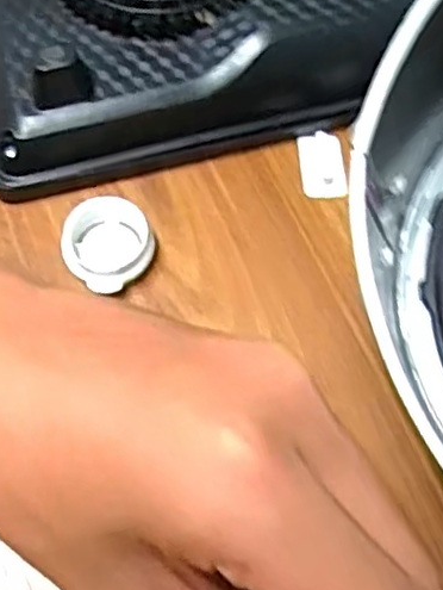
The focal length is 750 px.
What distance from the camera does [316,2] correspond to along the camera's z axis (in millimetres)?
371

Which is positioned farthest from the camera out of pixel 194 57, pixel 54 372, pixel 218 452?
pixel 194 57

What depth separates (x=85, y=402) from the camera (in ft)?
0.54

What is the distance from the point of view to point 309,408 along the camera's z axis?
16.4 cm

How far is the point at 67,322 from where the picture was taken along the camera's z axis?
18.7 centimetres

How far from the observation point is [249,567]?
0.15 metres

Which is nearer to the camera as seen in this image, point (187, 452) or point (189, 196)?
point (187, 452)

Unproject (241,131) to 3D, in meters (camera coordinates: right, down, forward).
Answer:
(0.010, -0.084, 0.381)

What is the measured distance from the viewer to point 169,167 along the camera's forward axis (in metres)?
0.39

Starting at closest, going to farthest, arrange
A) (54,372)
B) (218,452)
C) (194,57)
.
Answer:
(218,452) → (54,372) → (194,57)

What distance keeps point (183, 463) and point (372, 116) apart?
0.308 ft

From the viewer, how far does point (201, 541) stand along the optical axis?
0.496 feet

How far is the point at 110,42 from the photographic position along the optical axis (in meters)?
0.37

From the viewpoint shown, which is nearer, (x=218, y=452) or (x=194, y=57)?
(x=218, y=452)

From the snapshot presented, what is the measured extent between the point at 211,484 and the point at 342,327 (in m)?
0.20

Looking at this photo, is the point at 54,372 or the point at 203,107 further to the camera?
the point at 203,107

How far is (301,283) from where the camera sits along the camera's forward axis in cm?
34.6

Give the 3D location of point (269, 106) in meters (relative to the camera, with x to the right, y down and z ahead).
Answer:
(0.024, -0.095, 0.375)

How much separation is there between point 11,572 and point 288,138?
240 mm

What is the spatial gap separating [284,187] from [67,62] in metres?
0.12

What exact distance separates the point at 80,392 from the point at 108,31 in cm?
26.2

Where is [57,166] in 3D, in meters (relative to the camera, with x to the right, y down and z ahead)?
(-0.082, -0.064, 0.367)
